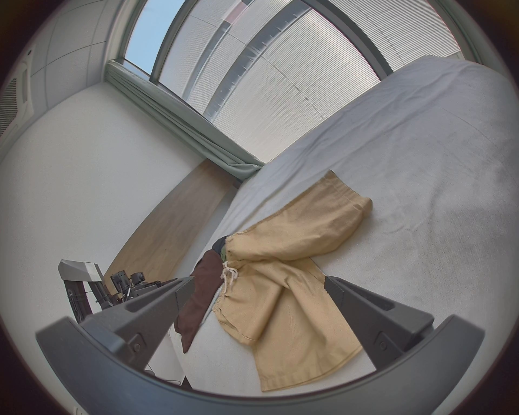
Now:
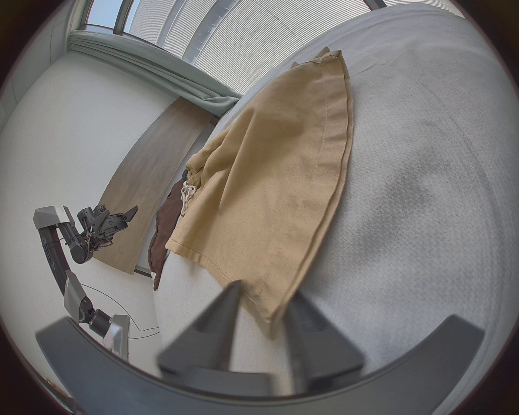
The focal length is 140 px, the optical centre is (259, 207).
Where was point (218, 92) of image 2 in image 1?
[242, 159]
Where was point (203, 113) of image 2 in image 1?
[228, 176]
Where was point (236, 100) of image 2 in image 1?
[258, 168]
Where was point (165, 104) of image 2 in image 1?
[193, 163]
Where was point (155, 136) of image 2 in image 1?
[183, 194]
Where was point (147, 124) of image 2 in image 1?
[176, 181]
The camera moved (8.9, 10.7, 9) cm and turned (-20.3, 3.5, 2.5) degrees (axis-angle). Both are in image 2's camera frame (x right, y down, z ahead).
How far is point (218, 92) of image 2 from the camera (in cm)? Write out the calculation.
Same point in image 1: (242, 159)
Lens distortion: too large to triangulate
Depth by eye ≈ 96.0 cm
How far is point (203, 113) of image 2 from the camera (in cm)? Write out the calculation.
Same point in image 1: (228, 176)
Lens distortion: too large to triangulate
Depth by eye ≈ 113.4 cm
